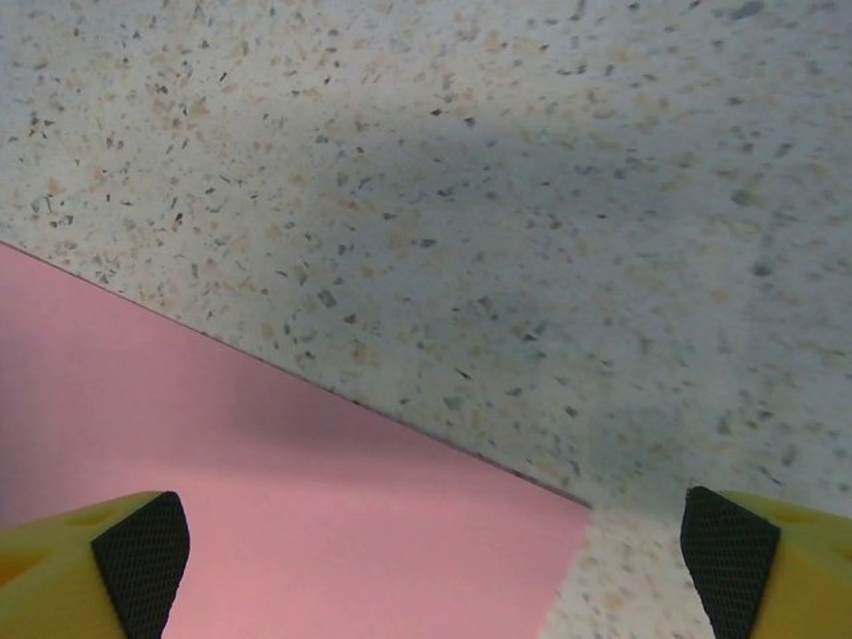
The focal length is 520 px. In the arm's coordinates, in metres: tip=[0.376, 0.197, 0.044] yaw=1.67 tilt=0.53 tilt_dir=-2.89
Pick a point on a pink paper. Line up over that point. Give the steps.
Pink paper: at (341, 526)
Where the gripper would land: (447, 477)
Offset right in the picture ~ -0.026 m
Offset up in the picture ~ -0.012 m
Picture right, in the arm's axes = (cos(yaw), sin(yaw)) = (cos(1.67), sin(1.67)) = (-0.099, 0.995)
Picture up, in the arm's axes = (-sin(yaw), cos(yaw)) = (-0.995, -0.099)
Move = offset right * picture right + offset up * picture up = -0.026 * (-0.099, 0.995) + (-0.012) * (-0.995, -0.099) = (0.015, -0.025) m
New position = tip + move = (0.376, 0.197) + (0.015, -0.025) = (0.391, 0.172) m
Length of the move = sqrt(0.015**2 + (-0.025)**2) = 0.029 m
Lined up to begin with (within 0.02 m)? 0.029 >= 0.02, so no
